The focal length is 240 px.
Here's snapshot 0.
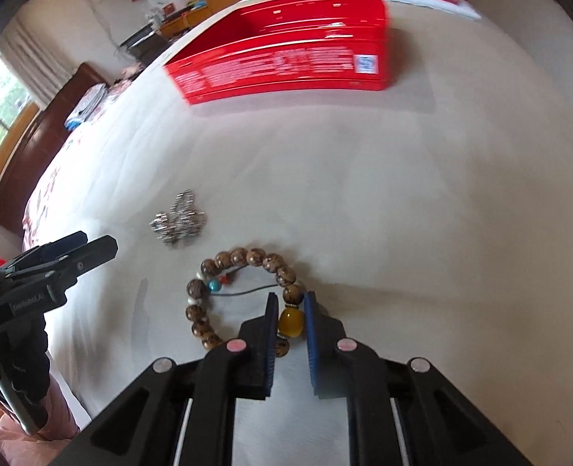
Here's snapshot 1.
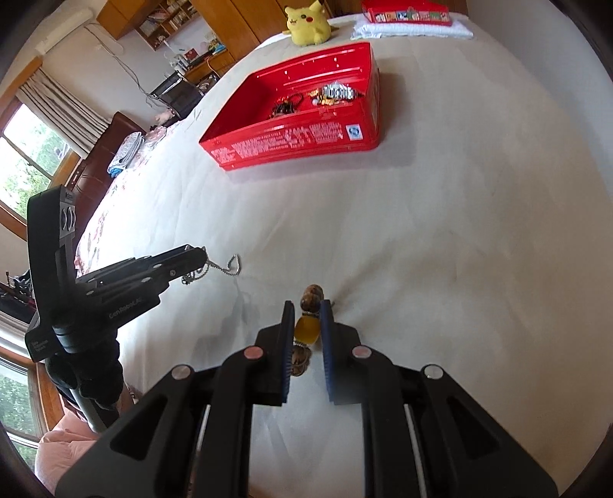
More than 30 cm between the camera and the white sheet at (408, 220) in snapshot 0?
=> No
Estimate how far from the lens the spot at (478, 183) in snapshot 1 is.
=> Roughly 18.3 cm from the viewpoint.
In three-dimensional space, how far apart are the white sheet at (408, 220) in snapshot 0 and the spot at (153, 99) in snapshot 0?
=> About 42.2 cm, straight-line.
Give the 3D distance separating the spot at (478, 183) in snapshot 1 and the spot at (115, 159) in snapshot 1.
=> It's about 259.7 cm.
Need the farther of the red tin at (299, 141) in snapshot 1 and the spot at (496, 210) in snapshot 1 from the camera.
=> It would be the red tin at (299, 141) in snapshot 1.
